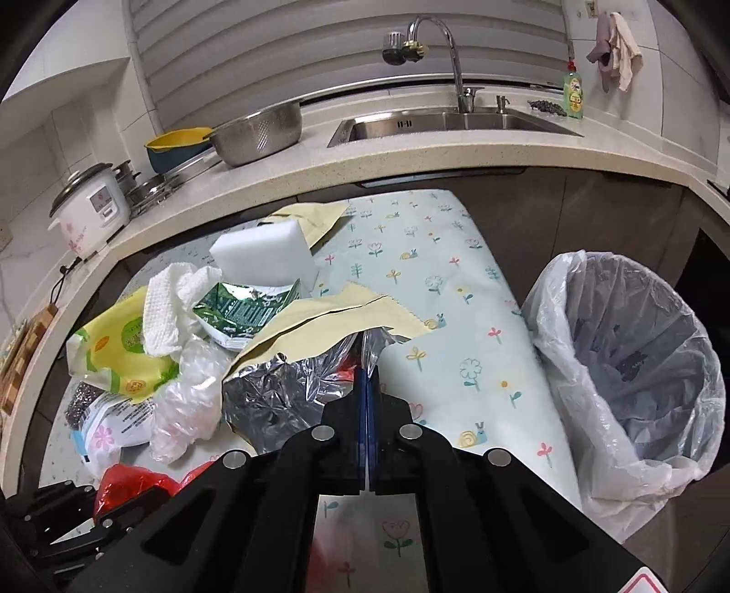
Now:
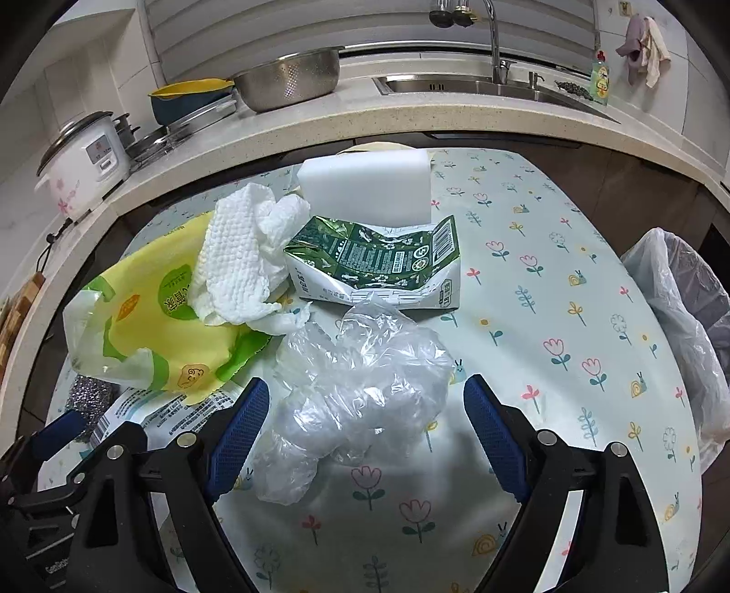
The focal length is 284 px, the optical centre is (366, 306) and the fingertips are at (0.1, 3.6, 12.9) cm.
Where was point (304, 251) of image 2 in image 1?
[203, 310]
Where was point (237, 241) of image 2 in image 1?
[159, 306]
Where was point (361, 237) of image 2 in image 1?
[249, 297]
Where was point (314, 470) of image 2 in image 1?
[174, 441]
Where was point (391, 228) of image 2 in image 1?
[275, 287]
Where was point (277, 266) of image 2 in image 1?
[193, 319]
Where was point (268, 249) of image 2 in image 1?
[184, 309]
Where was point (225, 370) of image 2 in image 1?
[159, 385]
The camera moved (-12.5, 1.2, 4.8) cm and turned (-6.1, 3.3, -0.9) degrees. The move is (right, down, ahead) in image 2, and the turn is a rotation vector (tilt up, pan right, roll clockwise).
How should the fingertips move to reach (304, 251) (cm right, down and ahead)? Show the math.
In image 1: (203, 310)
Lens distortion: too large to triangulate
Depth by eye ≈ 17.5 cm
Right of the camera ≈ -4.0 cm
Down from the camera ≈ -3.5 cm
From the fingertips = (right, down, depth) - fingertips = (-4.0, -3.5, 17.5) - (0.1, 3.6, 12.9) = (-4.1, -7.1, 4.6) cm
Between the fingers? no
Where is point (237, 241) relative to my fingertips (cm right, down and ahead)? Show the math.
In image 1: (159, 306)
Lens distortion: too large to triangulate
Depth by eye ≈ 14.7 cm
Right of the camera ≈ -7.4 cm
Down from the camera ≈ -3.8 cm
From the fingertips = (right, down, depth) - fingertips = (-7.4, -3.8, 14.7) - (0.1, 3.6, 12.9) = (-7.5, -7.4, 1.8) cm
Between the fingers? no
